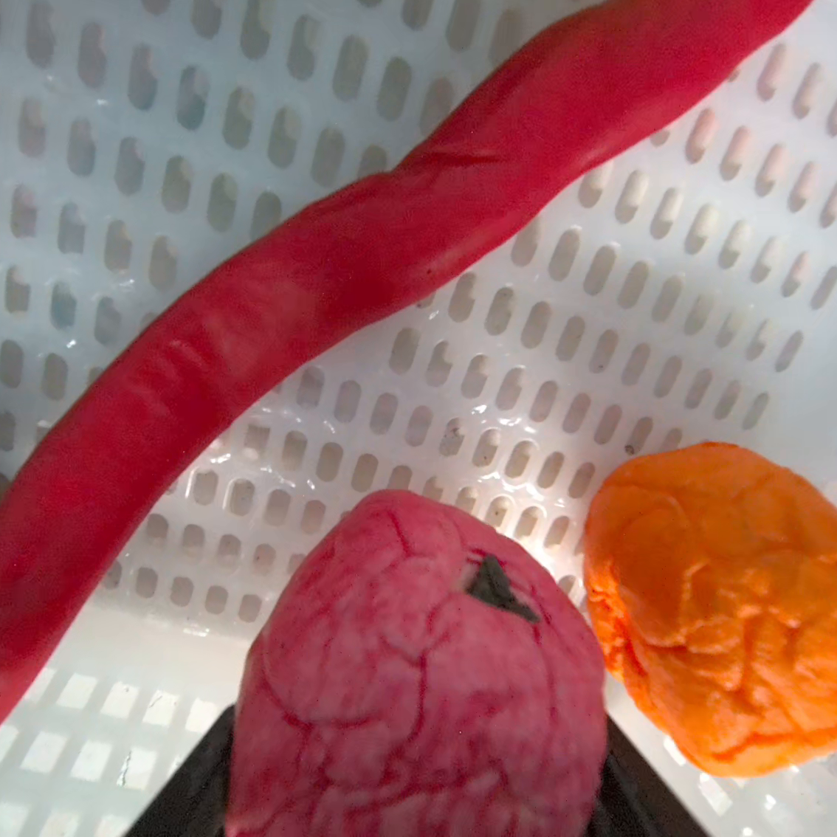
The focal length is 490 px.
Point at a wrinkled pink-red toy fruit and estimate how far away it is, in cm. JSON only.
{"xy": [423, 718], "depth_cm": 6.3}
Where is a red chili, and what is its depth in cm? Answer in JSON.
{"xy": [615, 69], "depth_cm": 9.1}
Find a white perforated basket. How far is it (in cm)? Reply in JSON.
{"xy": [836, 281], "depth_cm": 12.9}
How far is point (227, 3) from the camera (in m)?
0.100
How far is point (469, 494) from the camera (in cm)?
14.1
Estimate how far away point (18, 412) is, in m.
0.124
